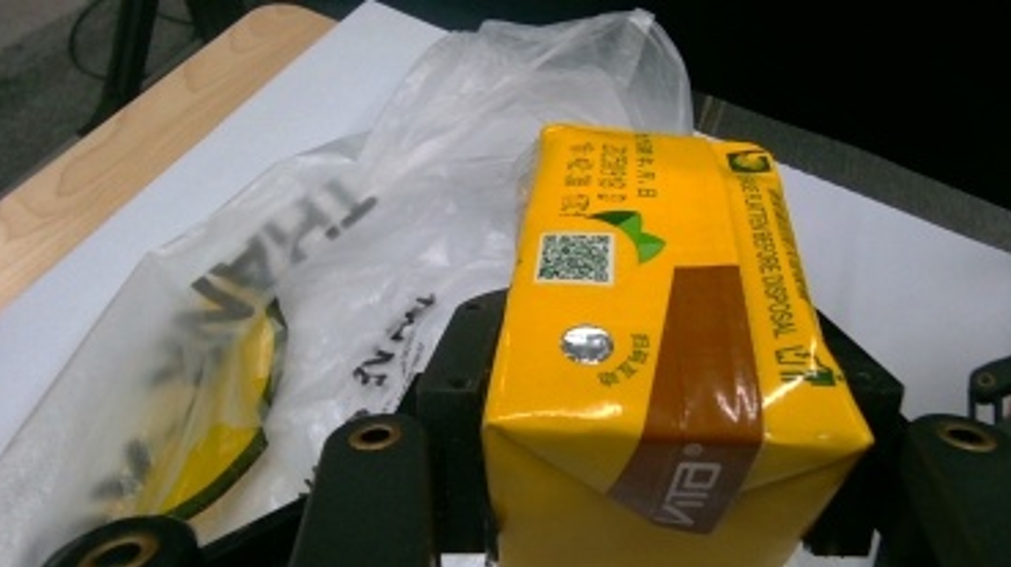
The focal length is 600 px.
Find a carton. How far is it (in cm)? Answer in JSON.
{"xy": [647, 398], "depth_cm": 6.9}
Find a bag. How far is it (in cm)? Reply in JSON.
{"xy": [267, 313], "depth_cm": 24.3}
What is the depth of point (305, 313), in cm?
25.1
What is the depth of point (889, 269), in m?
0.334
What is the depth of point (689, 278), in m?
0.083
